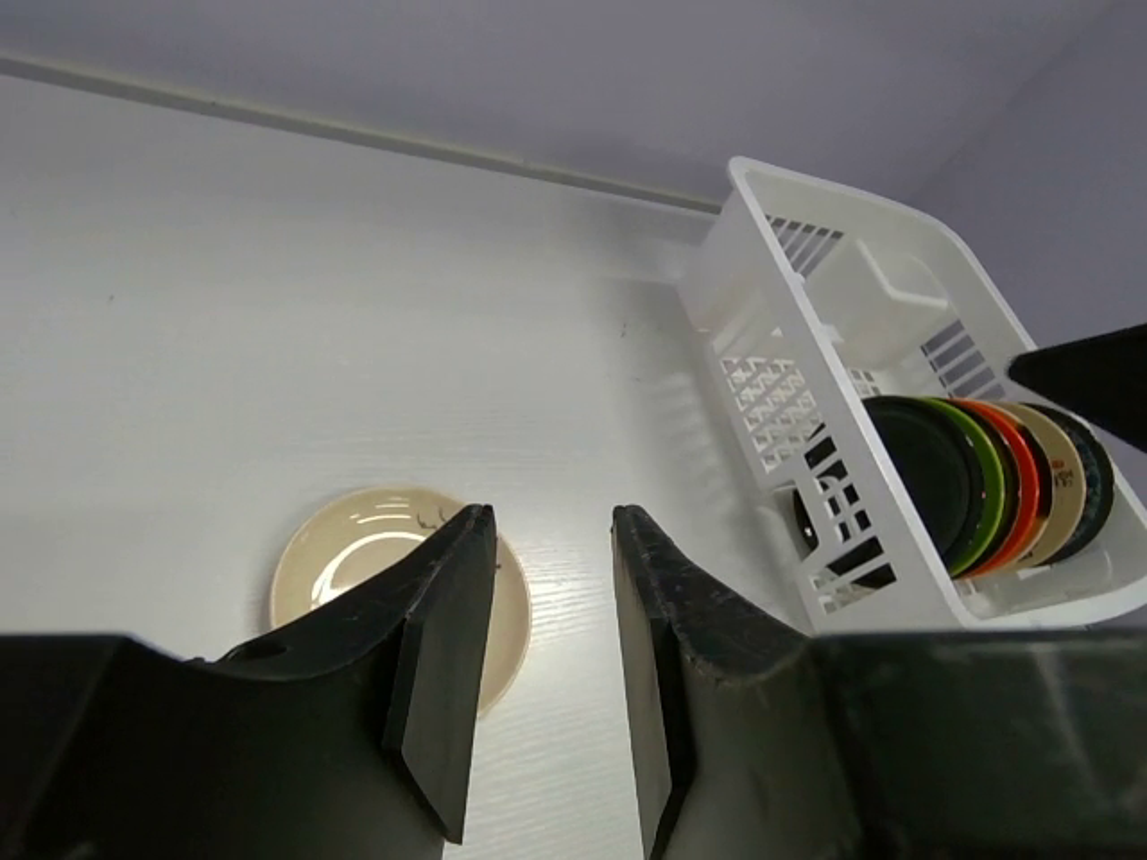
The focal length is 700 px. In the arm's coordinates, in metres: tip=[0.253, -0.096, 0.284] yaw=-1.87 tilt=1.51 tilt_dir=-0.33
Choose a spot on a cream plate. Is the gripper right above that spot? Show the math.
Cream plate: at (368, 529)
Where the gripper would land: (336, 761)
Error right in the picture ≈ -0.007 m (measured parallel to the ground, though from here the point appears right of the landing spot)
Error up in the picture ≈ 0.130 m
Picture right, in the arm's axes = (cos(yaw), sin(yaw)) = (cos(-1.87), sin(-1.87)) = (-0.295, -0.956)
Picture up, in the arm's axes = (-sin(yaw), cos(yaw)) = (0.956, -0.295)
Move = error right * picture right + error up * picture up = -0.007 * (-0.295, -0.956) + 0.130 * (0.956, -0.295) = (0.126, -0.032) m
Target = tip + move = (0.253, -0.096) + (0.126, -0.032) = (0.379, -0.128) m
Length of the move = sqrt(0.126^2 + (-0.032)^2) = 0.130 m
Lined up (within 0.02 m)? 0.130 >= 0.02, so no
